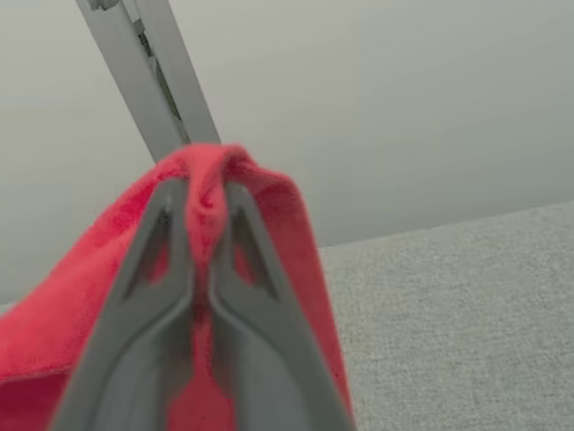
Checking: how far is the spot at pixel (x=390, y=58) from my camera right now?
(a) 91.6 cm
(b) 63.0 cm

(b) 63.0 cm

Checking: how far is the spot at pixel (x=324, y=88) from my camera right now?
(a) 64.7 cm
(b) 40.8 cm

(a) 64.7 cm

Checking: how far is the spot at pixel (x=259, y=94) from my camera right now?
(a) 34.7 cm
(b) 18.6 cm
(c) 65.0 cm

(c) 65.0 cm

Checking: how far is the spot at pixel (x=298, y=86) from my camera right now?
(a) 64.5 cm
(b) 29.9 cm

(a) 64.5 cm

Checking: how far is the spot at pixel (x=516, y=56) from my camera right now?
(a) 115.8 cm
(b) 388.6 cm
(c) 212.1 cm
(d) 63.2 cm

(d) 63.2 cm

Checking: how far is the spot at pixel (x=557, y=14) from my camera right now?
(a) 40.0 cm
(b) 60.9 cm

(b) 60.9 cm

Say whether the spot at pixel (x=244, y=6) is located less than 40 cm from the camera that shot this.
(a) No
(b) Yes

(a) No

